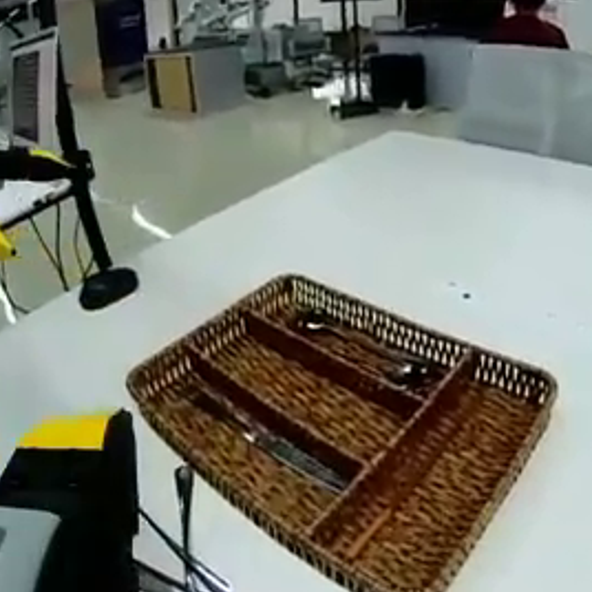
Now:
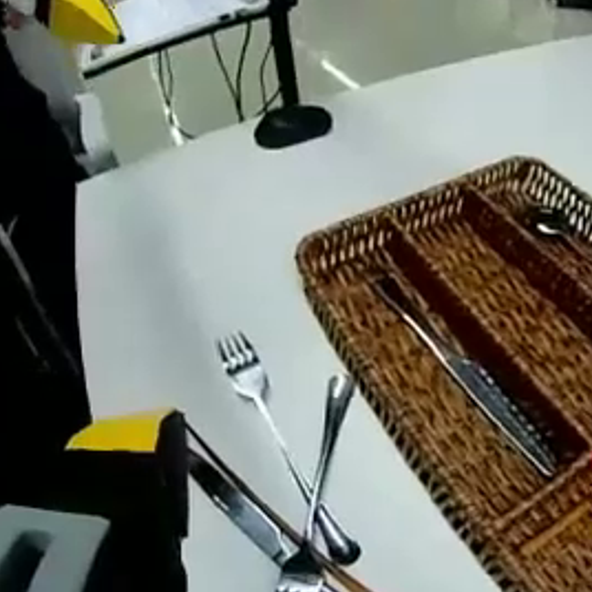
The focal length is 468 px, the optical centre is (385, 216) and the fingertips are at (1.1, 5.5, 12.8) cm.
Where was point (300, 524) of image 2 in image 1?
[181, 576]
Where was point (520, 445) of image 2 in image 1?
[323, 482]
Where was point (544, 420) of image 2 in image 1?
[336, 463]
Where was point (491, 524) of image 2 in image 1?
[317, 542]
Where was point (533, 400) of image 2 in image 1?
[324, 450]
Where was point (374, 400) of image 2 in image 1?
[209, 478]
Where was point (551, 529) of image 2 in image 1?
[363, 535]
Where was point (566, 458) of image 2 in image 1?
[358, 482]
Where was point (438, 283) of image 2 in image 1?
[236, 387]
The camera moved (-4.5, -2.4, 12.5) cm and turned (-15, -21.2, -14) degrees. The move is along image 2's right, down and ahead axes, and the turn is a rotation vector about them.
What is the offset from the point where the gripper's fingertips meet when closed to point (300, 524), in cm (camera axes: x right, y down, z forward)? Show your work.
In image 1: (181, 576)
Lens distortion: too large to triangulate
Depth by eye ≈ 24.2 cm
Right of the camera ≈ -5.3 cm
Down from the camera ≈ 19.3 cm
From the fingertips = (right, down, depth) - fingertips = (-5.3, 19.3, 24.2) - (1.1, 5.5, 12.8) = (-6.4, 13.8, 11.4) cm
Is that point where the fingertips would close? no
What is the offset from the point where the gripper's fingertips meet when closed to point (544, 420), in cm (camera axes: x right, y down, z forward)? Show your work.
In image 1: (336, 463)
Lens distortion: large, but it has little effect on this depth
Corrected for the turn = (336, 463) rotated by (15, 21.2, 14) degrees = (468, 327)
Parallax in y = 327 - 420 = -93 px
Pixels from centre = 327 - 216 = 111 px
Depth = (focal length * move down - pixels from centre * move ahead) / parallax = (468 * (-2.4) - 111 * 12.5) / (-93) = (-1123.2 - 1387.5) / (-93) = -2510.7 / (-93) = 27.0 cm
Right of the camera ≈ 10.3 cm
Down from the camera ≈ 13.3 cm
From the fingertips = (right, down, depth) - fingertips = (10.3, 13.3, 27.0) - (1.1, 5.5, 12.8) = (9.2, 7.8, 14.2) cm
Is that point where the fingertips would close? no
